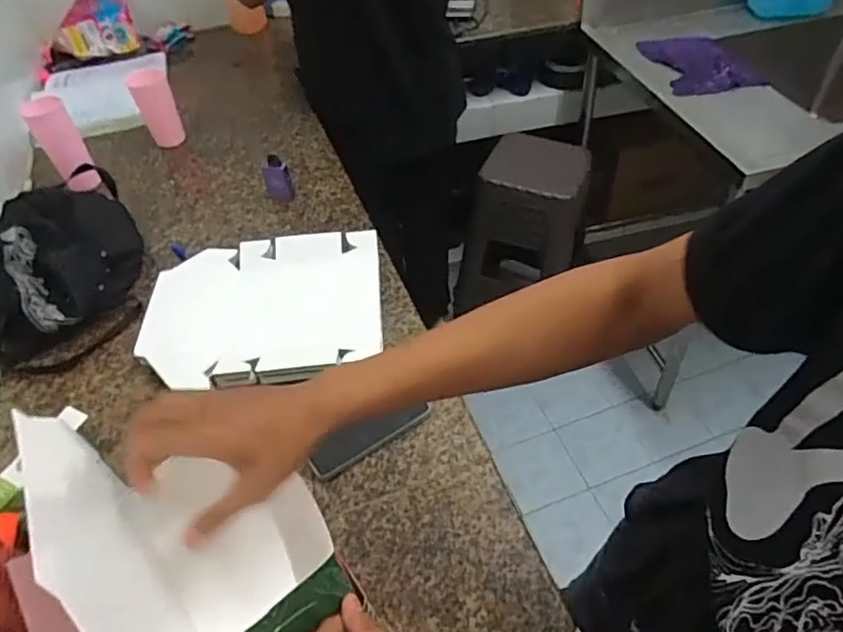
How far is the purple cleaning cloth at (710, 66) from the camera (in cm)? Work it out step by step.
Endpoints: (636, 45), (768, 83)
Real size ≈ 32.0 cm
Size in pixels = sqrt((768 - 636)^2 + (83 - 45)^2) = 137 px
Focal length ≈ 600 px
Distance = focal length * real size / size in pixels = 600 * 32.0 / 137 = 140.1 cm
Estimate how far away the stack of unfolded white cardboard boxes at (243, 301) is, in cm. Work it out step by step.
Endpoints: (140, 325), (381, 302)
Real size ≈ 37.2 cm
Size in pixels = sqrt((381 - 140)^2 + (325 - 302)^2) = 242 px
Distance = focal length * real size / size in pixels = 600 * 37.2 / 242 = 92.2 cm
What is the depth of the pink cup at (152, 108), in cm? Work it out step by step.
Endpoints: (141, 69), (175, 148)
Real size ≈ 18.1 cm
Size in pixels = sqrt((175 - 141)^2 + (148 - 69)^2) = 86 px
Distance = focal length * real size / size in pixels = 600 * 18.1 / 86 = 126.3 cm
